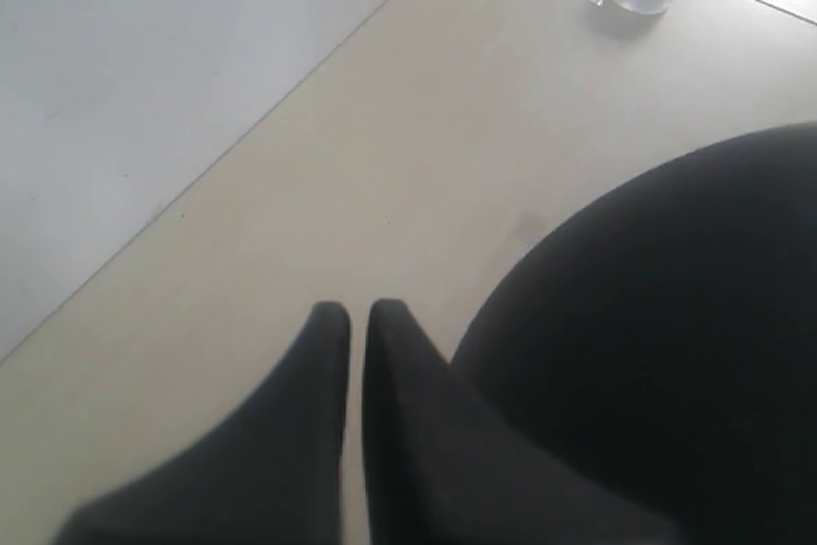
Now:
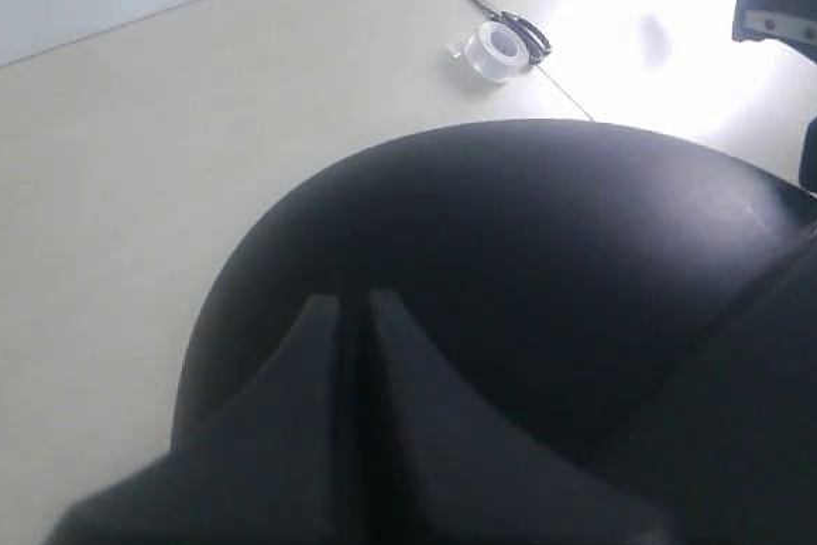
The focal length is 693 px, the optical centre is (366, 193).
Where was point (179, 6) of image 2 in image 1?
[311, 70]
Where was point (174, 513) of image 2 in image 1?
on the gripper
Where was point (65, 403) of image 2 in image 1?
hidden
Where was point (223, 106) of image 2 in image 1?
[382, 153]
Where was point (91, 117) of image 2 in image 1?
[270, 210]
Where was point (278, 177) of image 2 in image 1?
[457, 205]
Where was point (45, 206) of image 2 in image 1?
[259, 308]
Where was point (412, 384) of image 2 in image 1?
on the gripper
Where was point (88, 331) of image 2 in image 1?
hidden
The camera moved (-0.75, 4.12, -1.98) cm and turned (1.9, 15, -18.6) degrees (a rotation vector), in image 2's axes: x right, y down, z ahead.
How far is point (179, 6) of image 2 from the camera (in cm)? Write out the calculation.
Same point in image 1: (311, 70)
Lens distortion: small
With the camera's turn undone = (311, 70) rotated by (-1.9, -15, 18.6) degrees = (166, 46)
Disparity in y = 46 - 6 = 40 px
Pixels from centre = 46 - 193 = -147 px
Depth = (focal length × move down - pixels from centre × move ahead) / disparity = (693 × 4.12 - (-147) × (-1.98)) / 40 = (2855.16 - 291.06) / 40 = 2564.1 / 40 = 64.1 cm
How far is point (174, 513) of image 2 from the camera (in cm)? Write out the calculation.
Same point in image 1: it moves with the camera, so can't triangulate
Depth ≈ 5.5 cm
